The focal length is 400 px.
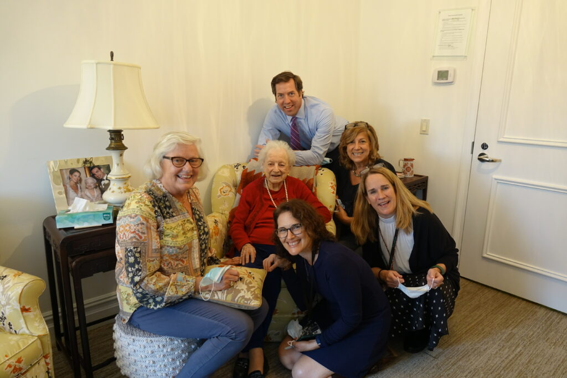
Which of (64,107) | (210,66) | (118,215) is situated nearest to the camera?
(118,215)

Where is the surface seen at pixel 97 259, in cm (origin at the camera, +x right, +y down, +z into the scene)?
(-82, 31, 176)

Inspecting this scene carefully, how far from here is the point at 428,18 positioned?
115 inches

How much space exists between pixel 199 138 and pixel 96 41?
2.82 feet

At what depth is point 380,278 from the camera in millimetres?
2146

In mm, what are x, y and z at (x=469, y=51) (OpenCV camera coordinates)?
(1263, -934, 2725)

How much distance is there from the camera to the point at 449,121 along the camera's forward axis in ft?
9.55

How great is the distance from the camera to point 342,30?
326 cm

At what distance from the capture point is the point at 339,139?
9.69 ft

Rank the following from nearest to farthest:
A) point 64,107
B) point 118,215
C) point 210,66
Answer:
1. point 118,215
2. point 64,107
3. point 210,66

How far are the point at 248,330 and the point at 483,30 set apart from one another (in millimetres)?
2388

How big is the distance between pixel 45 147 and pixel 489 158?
106 inches

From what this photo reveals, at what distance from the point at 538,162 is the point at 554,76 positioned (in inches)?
20.6

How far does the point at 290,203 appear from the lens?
5.77 feet

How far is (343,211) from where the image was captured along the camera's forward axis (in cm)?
262

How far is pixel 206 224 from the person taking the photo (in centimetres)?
185

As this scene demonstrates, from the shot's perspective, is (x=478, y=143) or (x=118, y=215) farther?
(x=478, y=143)

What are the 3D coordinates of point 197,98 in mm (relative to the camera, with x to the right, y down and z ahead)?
(-537, -566, 2514)

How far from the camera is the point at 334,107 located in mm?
3373

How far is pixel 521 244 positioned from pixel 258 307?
192 cm

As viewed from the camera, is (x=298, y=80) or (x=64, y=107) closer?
(x=64, y=107)

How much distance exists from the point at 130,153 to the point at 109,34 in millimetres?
636

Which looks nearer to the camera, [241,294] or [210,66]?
[241,294]
